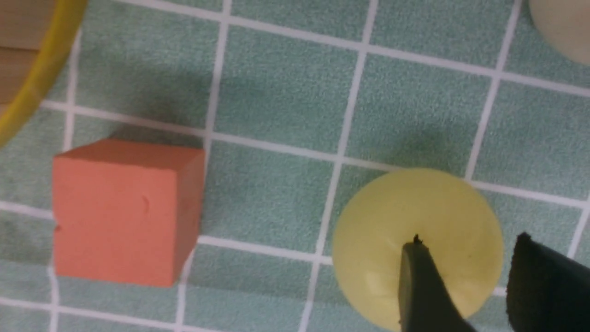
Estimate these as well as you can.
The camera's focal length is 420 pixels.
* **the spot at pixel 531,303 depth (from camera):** 106 mm.
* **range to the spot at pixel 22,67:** 127 mm.
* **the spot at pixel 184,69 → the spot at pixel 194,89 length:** 7 mm.
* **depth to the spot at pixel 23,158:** 148 mm.
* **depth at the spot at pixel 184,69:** 141 mm.
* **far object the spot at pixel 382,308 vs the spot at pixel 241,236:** The spot at pixel 241,236.
